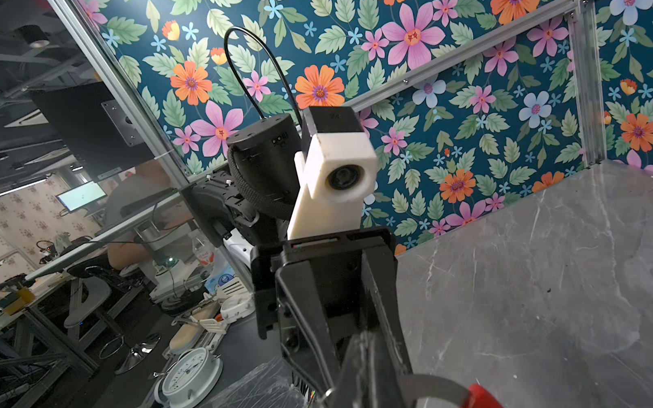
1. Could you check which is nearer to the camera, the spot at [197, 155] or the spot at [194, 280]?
spot at [197, 155]
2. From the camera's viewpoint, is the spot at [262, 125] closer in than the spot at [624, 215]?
yes
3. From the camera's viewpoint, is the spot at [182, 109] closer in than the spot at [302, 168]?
no
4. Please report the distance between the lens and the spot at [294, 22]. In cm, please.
61.6
